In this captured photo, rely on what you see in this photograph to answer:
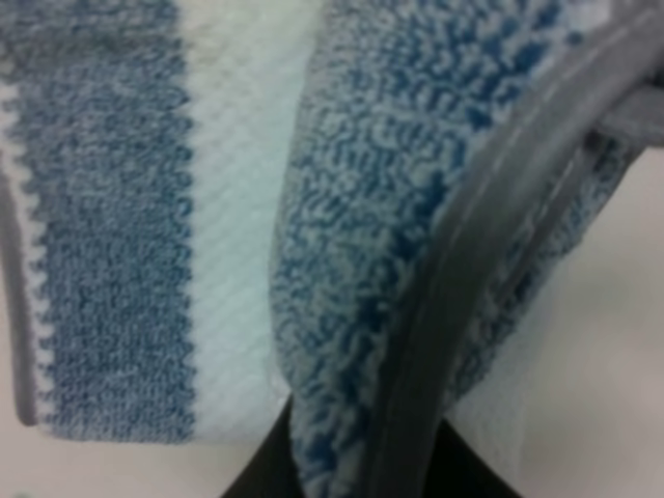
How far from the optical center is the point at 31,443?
24.3cm

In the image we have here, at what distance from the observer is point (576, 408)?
0.894ft

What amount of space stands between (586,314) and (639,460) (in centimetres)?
8.8

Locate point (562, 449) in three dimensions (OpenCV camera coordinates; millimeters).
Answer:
(101, 88, 281)

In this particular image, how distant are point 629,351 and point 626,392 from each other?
0.070ft

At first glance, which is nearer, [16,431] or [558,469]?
[16,431]

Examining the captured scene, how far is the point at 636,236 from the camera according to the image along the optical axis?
0.794 ft

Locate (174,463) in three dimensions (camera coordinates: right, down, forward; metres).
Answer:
(-0.064, 0.086, 0.255)

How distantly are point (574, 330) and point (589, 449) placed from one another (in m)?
0.065

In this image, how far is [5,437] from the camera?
24.0 cm

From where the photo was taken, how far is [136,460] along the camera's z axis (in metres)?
0.252

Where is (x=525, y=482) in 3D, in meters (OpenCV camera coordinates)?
(0.086, 0.105, 0.285)

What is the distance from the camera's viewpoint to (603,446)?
28.4cm

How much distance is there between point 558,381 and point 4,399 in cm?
21.7

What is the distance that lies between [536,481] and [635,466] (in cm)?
4.7

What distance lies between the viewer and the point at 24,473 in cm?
24.9

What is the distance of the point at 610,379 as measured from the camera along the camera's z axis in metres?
0.269

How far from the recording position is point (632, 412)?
278 millimetres

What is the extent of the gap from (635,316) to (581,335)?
23 mm

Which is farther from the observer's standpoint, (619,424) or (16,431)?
(619,424)
